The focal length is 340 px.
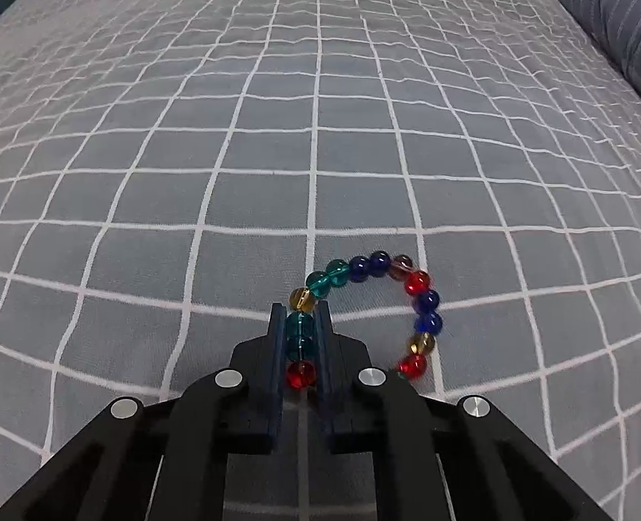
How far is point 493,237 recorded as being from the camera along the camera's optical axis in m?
0.15

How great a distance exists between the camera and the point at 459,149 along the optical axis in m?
0.18

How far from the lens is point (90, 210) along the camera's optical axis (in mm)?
139

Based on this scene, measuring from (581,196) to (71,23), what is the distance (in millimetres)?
683

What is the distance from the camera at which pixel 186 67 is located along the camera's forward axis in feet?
0.73

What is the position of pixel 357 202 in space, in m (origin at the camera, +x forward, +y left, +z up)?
(0.154, -0.017, 0.027)

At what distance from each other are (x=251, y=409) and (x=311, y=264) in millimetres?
74

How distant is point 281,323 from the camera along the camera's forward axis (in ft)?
0.33

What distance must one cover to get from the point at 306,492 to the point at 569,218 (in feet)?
0.65

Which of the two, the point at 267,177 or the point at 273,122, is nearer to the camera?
the point at 267,177

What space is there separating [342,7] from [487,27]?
0.702ft

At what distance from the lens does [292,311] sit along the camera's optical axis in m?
0.12

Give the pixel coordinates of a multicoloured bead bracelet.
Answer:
[416, 283]

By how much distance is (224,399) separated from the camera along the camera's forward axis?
67mm

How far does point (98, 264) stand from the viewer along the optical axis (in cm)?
12.5

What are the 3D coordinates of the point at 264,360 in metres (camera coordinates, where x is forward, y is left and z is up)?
(0.083, 0.014, -0.026)

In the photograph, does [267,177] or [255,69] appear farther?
[255,69]

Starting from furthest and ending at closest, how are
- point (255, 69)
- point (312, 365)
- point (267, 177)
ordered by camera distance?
point (255, 69) → point (267, 177) → point (312, 365)
